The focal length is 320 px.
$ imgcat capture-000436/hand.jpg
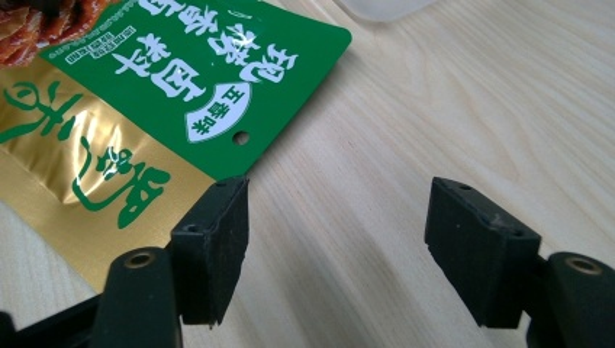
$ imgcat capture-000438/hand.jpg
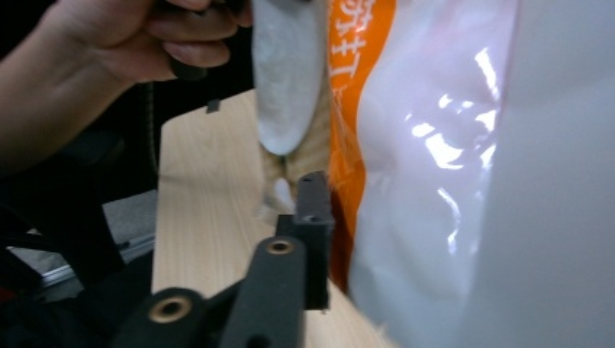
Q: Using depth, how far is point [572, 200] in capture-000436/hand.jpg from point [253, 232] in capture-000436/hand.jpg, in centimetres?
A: 14.4 cm.
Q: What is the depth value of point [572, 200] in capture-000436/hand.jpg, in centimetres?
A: 14.1 cm.
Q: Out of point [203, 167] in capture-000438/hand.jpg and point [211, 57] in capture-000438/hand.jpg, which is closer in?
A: Point [211, 57] in capture-000438/hand.jpg.
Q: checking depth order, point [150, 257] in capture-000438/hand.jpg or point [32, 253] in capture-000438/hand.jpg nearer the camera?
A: Point [150, 257] in capture-000438/hand.jpg.
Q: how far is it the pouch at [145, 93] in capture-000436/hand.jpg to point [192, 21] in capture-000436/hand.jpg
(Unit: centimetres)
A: 4.9 cm.
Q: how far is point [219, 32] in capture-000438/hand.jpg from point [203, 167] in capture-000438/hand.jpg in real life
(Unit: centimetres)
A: 21.5 cm.
